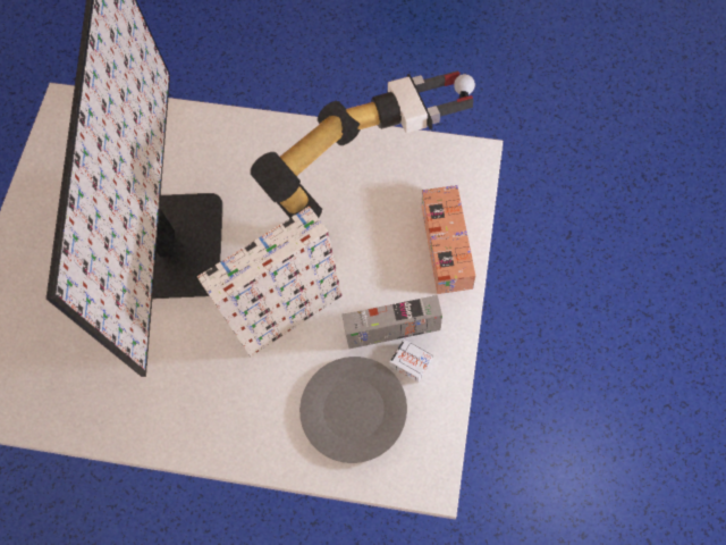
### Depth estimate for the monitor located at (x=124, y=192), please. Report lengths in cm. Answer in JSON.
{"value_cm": 124}

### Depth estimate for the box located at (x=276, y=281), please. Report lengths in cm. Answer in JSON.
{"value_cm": 126}

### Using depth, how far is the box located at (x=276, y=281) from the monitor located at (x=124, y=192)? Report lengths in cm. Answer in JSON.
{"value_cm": 27}

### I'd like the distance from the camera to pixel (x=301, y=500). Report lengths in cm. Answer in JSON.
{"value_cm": 221}

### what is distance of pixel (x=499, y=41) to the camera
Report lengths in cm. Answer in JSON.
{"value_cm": 277}

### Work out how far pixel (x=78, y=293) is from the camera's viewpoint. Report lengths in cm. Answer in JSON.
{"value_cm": 104}

